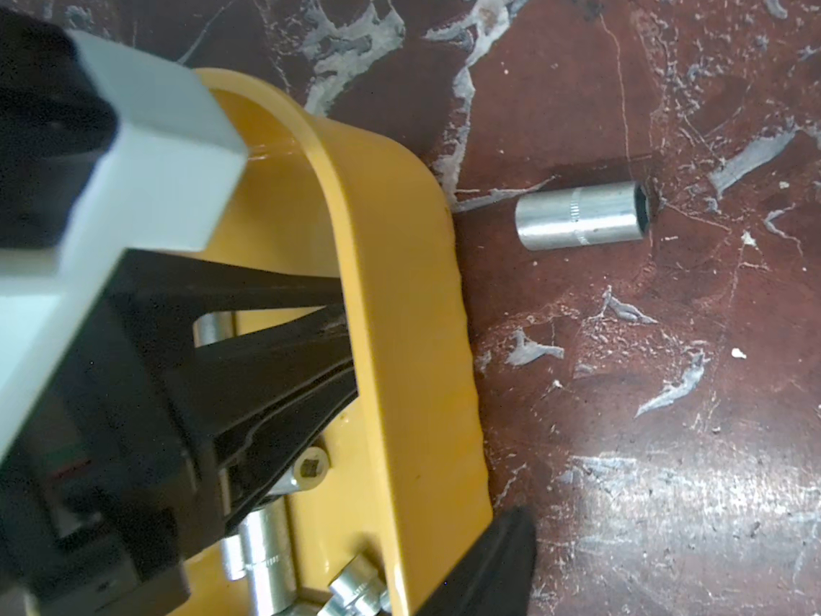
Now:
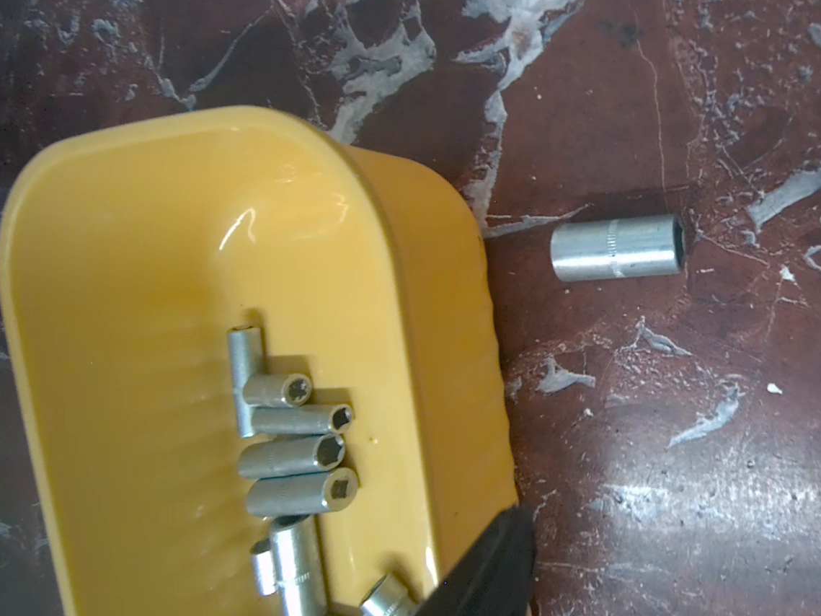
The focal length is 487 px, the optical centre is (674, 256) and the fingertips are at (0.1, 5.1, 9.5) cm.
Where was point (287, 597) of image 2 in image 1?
[256, 581]
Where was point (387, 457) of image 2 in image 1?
[356, 436]
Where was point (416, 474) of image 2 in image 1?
[378, 449]
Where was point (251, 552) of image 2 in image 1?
[220, 537]
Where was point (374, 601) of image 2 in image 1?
[342, 581]
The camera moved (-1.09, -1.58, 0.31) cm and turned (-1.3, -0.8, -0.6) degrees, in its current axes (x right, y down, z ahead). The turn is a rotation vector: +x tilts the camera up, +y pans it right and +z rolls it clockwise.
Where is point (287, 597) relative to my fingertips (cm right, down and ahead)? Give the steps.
Same point in image 1: (256, 581)
Lens distortion: small
Without the rotation = (256, 581) rotated by (1.3, 0.8, 0.6) degrees = (270, 557)
Shift in y = 557 - 597 = -40 px
Pixels from centre = 557 - 256 = 301 px
Depth = (focal length * move down - pixels from centre * move ahead) / shift = (487 * (-1.58) - 301 * 0.31) / (-40) = (-769.46 - 93.31) / (-40) = -862.77 / (-40) = 21.6 cm
Right of the camera: about -17.2 cm
Down from the camera: about 14.2 cm
Offset = (right, down, depth) - fingertips = (-17.2, 14.2, 21.6) - (0.1, 5.1, 9.5) = (-17.3, 9.1, 12.1) cm
Between the fingers? no
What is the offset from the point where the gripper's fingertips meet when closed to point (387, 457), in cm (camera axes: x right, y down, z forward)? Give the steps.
Same point in image 1: (356, 436)
Lens distortion: small
Without the rotation = (356, 436) rotated by (1.3, 0.8, 0.6) degrees = (366, 419)
Shift in y = 419 - 457 = -38 px
Pixels from centre = 419 - 256 = 163 px
Depth = (focal length * move down - pixels from centre * move ahead) / shift = (487 * (-1.58) - 163 * 0.31) / (-38) = (-769.46 - 50.53) / (-38) = -819.99 / (-38) = 21.6 cm
Right of the camera: about -12.8 cm
Down from the camera: about 8.3 cm
Offset = (right, down, depth) - fingertips = (-12.8, 8.3, 21.6) - (0.1, 5.1, 9.5) = (-12.9, 3.2, 12.1) cm
Between the fingers? no
